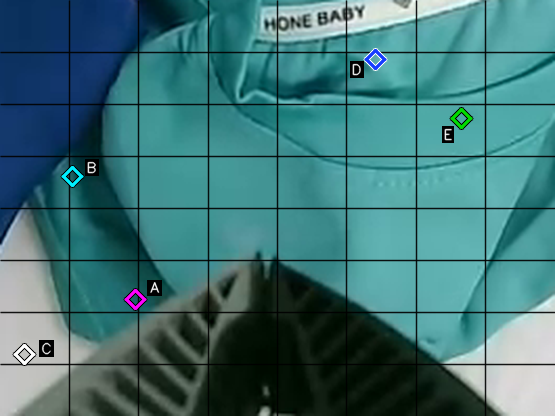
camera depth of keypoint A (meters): 0.307
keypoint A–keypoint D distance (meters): 0.117
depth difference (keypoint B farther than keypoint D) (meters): 0.063
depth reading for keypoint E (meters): 0.245
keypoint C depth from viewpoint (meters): 0.330
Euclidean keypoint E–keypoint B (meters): 0.130
